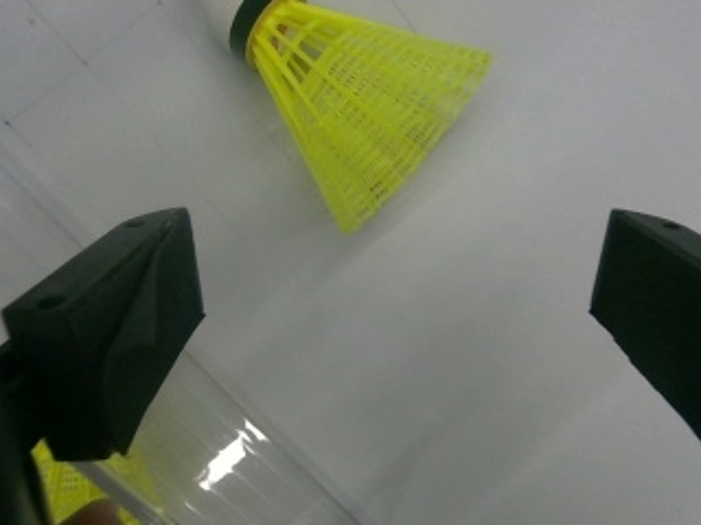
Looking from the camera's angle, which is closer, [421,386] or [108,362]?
[108,362]

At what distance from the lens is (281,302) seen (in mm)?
182

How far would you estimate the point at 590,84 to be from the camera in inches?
7.71

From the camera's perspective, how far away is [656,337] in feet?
0.253

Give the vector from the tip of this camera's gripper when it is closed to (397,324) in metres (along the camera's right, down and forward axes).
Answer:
(0.008, 0.030, 0.083)

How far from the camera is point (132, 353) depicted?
0.243 ft

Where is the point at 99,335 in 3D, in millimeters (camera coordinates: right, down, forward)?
(-34, 10, 67)

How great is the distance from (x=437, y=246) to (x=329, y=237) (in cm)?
4.4

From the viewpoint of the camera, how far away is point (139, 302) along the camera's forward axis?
7.5cm

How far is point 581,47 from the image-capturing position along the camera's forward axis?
0.194 metres

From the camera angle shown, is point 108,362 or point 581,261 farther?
point 581,261

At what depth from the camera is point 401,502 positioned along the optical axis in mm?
188

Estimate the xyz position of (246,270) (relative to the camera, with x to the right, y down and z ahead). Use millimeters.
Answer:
(-38, 3, 180)

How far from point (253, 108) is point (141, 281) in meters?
0.124

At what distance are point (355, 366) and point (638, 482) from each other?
151mm

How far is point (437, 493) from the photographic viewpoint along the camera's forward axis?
191mm

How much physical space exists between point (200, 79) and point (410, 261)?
0.105 meters

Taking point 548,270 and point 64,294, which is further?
point 548,270

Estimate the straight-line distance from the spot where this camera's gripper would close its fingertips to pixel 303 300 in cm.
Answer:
8.3

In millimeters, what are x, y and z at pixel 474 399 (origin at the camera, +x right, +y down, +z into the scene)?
(52, 58, 197)

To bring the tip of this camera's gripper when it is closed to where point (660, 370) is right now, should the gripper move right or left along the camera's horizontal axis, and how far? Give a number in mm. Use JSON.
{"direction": "right", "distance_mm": 41}

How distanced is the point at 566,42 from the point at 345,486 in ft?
0.660

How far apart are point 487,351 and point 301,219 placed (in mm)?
95

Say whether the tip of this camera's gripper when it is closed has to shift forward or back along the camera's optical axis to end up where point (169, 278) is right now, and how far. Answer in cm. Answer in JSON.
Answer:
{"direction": "back", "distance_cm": 2.2}

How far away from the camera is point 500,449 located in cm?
19.9
